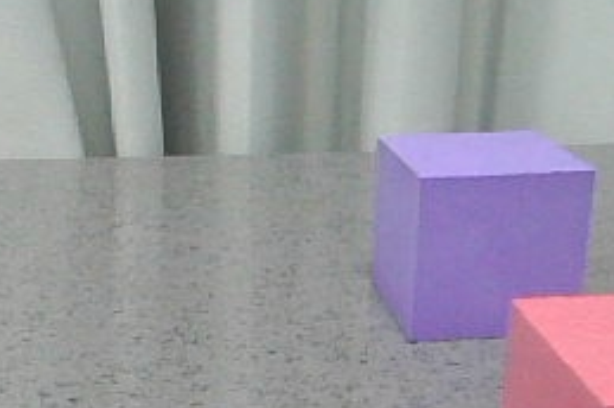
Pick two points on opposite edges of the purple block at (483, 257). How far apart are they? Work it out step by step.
Physical span ≈ 7.6 cm
Endpoints: (483, 134), (483, 335)
Span in pixels = 335 − 134 = 201 px
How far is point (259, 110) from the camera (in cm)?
66.7
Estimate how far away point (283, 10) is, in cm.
65.9
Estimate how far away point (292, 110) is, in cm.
69.0
